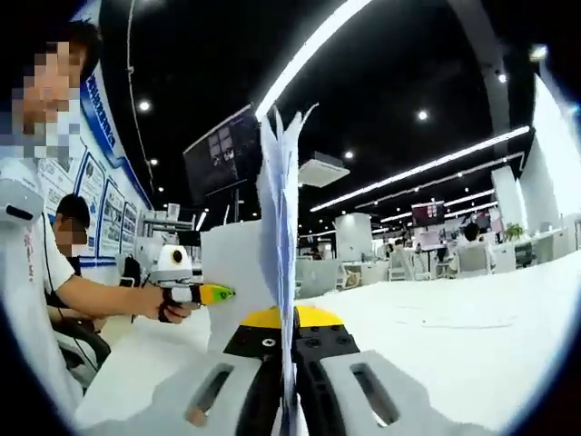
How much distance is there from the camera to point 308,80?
1941mm

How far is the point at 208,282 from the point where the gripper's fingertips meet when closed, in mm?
195

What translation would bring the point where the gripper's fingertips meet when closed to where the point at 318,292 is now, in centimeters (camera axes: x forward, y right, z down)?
(194.4, 29.9, 76.6)

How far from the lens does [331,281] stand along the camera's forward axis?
2049 millimetres

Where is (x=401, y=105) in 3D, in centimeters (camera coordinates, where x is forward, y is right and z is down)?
(218.1, 169.9, -176.3)

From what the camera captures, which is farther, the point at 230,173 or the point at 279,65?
the point at 279,65

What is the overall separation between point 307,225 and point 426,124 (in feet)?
13.830

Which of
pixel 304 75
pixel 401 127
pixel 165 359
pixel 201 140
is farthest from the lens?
pixel 401 127

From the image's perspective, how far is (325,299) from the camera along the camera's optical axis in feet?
2.356

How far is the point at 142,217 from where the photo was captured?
371.6 centimetres

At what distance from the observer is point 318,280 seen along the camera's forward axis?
215.5 cm

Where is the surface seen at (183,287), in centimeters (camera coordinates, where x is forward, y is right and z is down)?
(23.5, -15.7, 9.8)

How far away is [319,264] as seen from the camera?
7.432 feet

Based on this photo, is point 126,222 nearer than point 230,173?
No

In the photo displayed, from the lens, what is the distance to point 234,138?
2.675 ft

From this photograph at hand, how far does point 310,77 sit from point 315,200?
3840mm

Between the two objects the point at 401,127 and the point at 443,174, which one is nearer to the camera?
the point at 401,127

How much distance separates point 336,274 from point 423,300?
1639 millimetres

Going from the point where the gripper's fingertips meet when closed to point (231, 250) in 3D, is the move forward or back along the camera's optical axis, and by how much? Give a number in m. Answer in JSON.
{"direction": "forward", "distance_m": 0.118}

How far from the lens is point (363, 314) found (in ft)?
1.527

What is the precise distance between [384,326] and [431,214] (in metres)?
2.830

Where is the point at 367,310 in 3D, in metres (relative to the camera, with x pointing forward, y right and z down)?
(0.503, 0.232, 0.273)

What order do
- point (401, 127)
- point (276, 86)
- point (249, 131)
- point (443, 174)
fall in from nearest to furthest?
point (249, 131) → point (276, 86) → point (401, 127) → point (443, 174)

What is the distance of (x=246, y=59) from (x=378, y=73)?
161.1cm

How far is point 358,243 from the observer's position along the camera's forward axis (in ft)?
18.736

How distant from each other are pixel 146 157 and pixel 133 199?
0.928m

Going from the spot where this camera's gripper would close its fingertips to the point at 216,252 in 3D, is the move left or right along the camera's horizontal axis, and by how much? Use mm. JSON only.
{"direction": "left", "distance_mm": 119}
